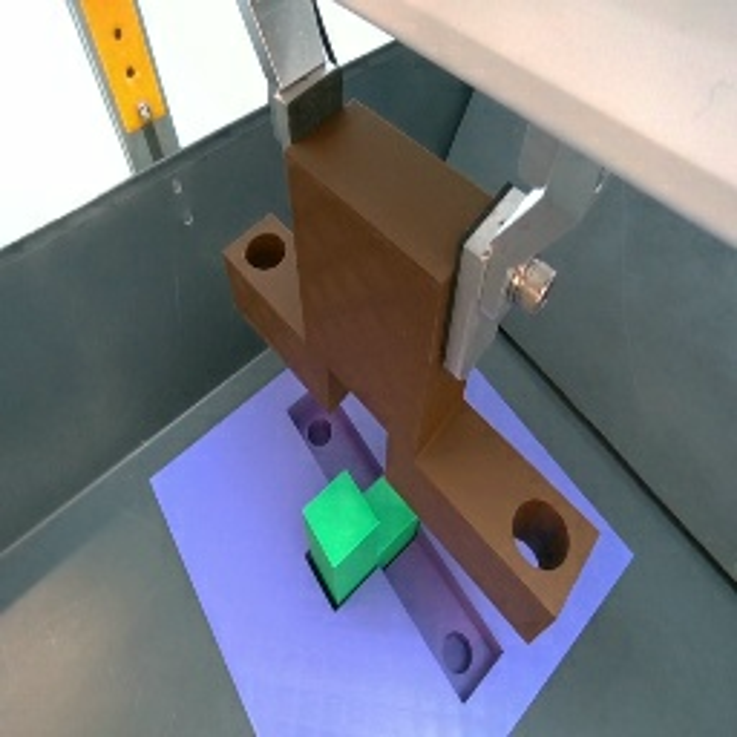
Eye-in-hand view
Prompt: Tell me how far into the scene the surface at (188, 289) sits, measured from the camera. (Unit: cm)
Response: ~35.3 centimetres

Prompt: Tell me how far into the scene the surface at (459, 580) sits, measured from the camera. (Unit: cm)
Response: ~27.9 centimetres

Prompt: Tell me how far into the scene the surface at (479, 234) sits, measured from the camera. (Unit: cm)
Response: ~10.4 centimetres

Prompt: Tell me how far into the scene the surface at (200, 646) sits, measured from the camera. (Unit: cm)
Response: ~30.9 centimetres

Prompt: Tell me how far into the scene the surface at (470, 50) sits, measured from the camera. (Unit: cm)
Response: ~7.6 centimetres

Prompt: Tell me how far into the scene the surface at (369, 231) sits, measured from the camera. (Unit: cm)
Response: ~11.9 centimetres

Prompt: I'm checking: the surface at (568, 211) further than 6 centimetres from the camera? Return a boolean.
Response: true

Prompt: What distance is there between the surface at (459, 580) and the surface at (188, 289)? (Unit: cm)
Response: ~25.6 centimetres

